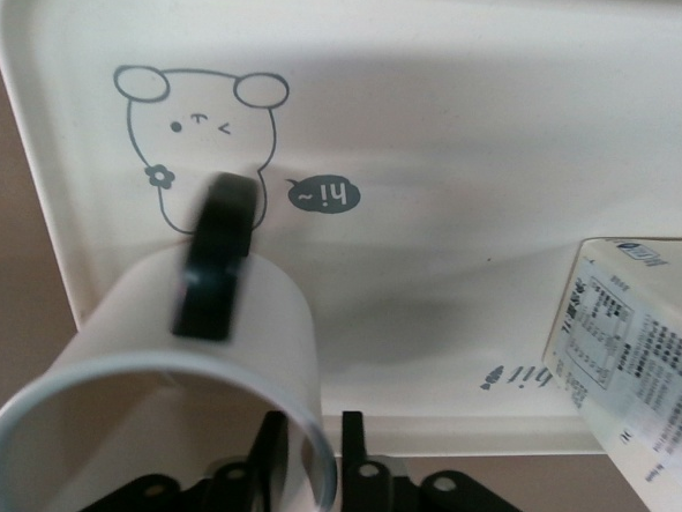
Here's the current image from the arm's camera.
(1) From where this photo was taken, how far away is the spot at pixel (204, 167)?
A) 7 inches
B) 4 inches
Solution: A)
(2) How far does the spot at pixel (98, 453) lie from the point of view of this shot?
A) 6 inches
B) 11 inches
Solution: A)
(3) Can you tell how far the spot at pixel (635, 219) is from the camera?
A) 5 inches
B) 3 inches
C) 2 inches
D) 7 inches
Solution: D)
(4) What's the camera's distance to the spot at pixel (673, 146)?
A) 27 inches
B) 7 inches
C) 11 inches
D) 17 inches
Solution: B)
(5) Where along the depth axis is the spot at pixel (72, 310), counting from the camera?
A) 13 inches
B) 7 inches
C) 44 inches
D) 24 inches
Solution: B)
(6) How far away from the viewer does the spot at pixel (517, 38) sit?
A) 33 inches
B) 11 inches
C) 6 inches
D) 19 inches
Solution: C)
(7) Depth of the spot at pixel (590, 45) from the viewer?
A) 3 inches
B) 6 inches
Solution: B)
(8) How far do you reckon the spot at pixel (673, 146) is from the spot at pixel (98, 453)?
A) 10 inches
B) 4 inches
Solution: A)
